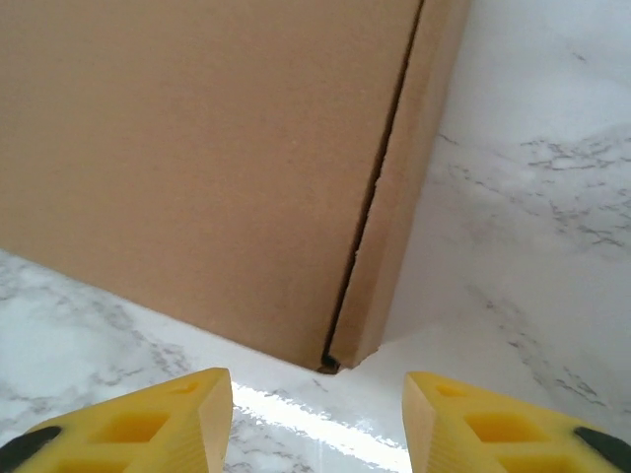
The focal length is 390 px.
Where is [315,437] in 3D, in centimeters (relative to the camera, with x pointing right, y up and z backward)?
(0.0, -8.0, -15.7)

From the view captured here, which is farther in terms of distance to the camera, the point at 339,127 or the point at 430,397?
the point at 339,127

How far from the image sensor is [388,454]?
0.146 metres

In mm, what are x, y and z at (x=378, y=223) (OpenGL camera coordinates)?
(17, 5, -108)

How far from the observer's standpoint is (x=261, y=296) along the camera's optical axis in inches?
4.47

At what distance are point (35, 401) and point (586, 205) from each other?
28.0 cm

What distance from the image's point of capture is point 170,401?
0.240ft

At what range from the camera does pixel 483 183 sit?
5.85 inches

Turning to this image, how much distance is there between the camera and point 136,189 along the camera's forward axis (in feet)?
0.441

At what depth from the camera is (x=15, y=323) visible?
0.226 metres

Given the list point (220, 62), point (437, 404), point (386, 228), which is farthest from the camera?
point (220, 62)

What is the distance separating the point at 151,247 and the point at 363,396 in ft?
0.320

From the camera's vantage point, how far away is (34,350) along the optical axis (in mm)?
217

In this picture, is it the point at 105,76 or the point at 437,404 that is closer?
the point at 437,404

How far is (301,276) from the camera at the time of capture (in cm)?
11.1

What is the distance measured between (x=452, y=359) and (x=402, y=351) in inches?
0.71

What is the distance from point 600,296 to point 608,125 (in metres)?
0.061

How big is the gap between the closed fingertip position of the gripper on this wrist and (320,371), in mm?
13

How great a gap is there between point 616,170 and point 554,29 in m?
0.060

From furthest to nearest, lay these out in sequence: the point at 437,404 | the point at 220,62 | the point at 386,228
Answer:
the point at 220,62 → the point at 386,228 → the point at 437,404

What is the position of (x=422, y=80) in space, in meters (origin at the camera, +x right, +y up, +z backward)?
(0.030, 0.045, -0.108)

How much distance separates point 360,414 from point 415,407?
0.078m

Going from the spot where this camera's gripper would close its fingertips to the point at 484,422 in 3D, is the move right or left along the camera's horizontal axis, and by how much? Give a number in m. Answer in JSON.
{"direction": "right", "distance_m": 0.030}

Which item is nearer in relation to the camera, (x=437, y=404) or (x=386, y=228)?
(x=437, y=404)

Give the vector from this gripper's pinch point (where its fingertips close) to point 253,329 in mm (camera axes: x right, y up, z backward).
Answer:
(-18, 10, -20)

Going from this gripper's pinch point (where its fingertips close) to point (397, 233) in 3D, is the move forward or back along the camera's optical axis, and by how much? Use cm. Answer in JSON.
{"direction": "forward", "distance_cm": 2.9}

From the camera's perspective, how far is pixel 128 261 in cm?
13.1
